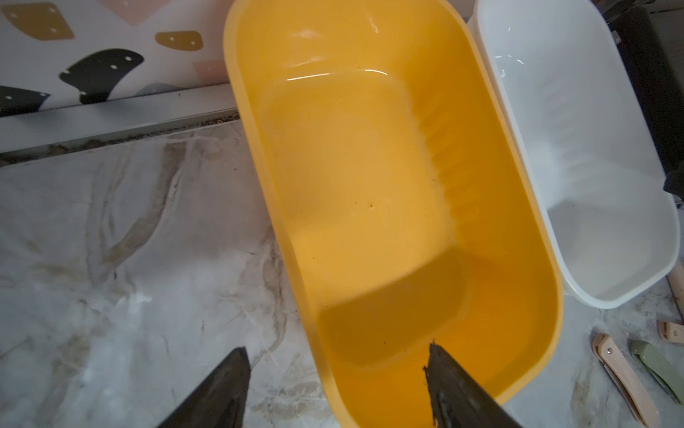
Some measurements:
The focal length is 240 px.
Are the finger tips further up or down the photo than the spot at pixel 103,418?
Up
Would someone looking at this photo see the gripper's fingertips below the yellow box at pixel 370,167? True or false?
True
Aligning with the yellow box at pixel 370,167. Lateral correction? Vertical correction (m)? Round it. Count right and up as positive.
[0.03, 0.04]
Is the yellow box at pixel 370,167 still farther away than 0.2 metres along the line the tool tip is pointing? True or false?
False
